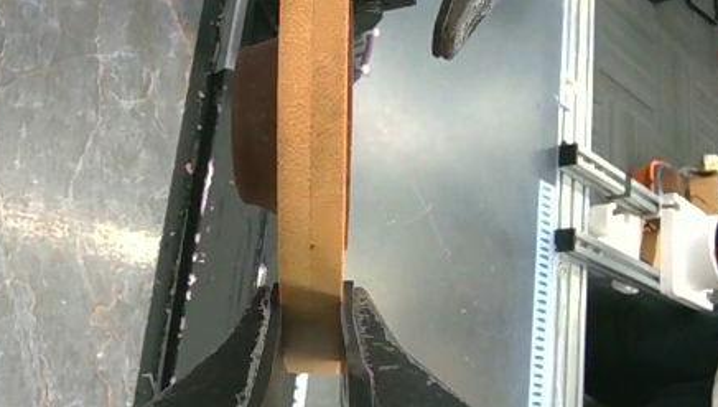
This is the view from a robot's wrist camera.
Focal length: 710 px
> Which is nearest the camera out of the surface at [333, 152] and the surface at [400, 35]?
the surface at [333, 152]
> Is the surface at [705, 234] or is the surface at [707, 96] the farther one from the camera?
the surface at [707, 96]
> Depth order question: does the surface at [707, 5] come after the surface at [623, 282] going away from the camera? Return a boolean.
true
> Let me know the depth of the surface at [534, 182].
approximately 88.8 cm
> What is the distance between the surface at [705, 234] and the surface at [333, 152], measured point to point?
approximately 107.5 cm
